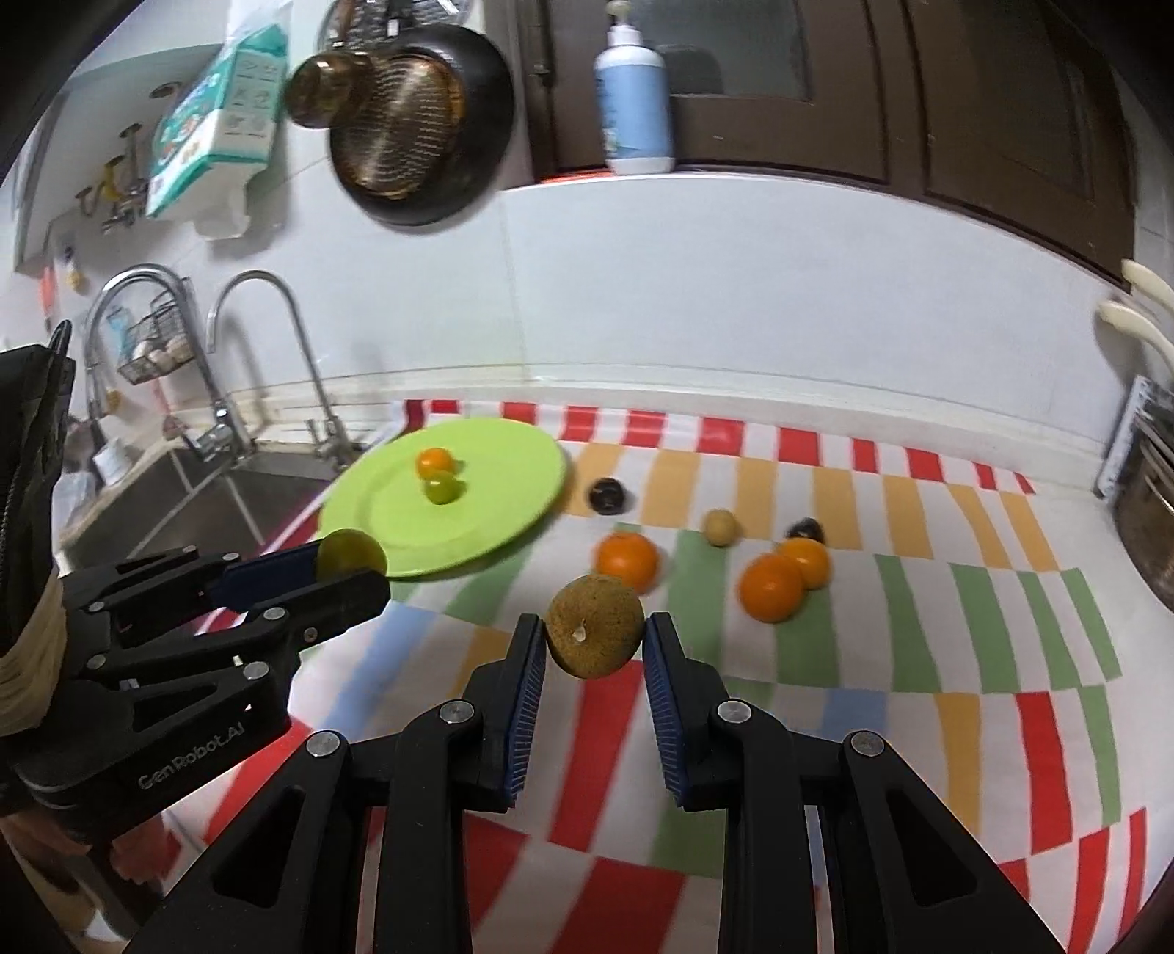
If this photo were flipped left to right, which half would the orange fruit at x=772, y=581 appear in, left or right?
Left.

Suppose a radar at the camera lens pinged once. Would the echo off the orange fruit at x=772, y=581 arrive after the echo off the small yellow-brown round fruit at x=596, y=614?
Yes.

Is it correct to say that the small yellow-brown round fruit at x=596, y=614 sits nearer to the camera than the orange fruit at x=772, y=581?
Yes.

